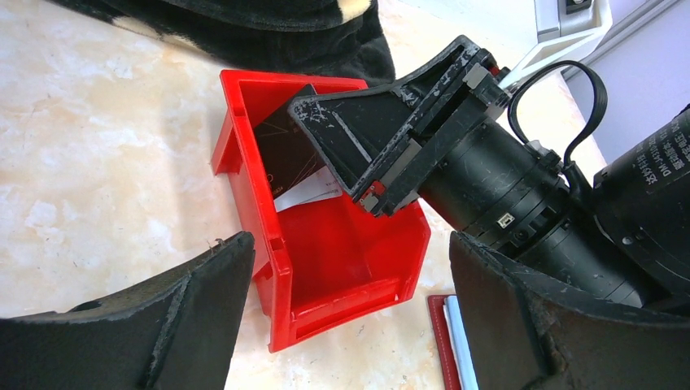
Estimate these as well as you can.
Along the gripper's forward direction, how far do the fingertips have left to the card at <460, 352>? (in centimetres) 1.1 cm
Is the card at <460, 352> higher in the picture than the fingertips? no
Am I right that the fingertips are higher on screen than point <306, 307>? yes
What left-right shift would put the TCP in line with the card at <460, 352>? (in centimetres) right 9.6 cm
